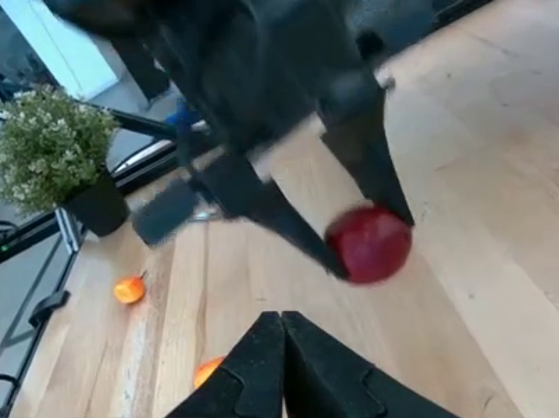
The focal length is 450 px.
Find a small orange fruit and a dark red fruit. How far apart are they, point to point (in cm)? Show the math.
Small orange fruit: pixel (128, 286), depth ≈ 47.6 cm
Dark red fruit: pixel (366, 235), depth ≈ 23.8 cm
Difference across the image ≈ 18.7 cm
Depth difference = 47.6 − 23.8 = 23.8 cm
Distance = √(difference across the image² + depth difference²) = √(18.7² + 23.8²) = 30.3 cm
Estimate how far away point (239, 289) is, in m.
0.41
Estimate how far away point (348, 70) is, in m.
0.18
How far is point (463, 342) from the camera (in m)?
0.27
